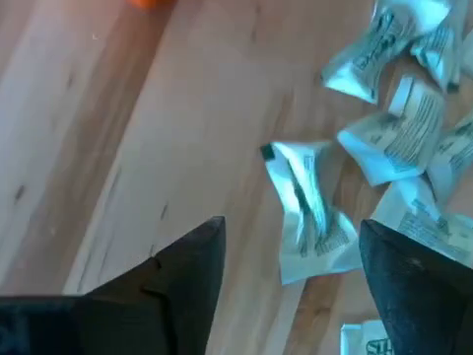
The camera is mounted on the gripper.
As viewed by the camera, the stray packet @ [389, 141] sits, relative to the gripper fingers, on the right.
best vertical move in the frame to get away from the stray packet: down
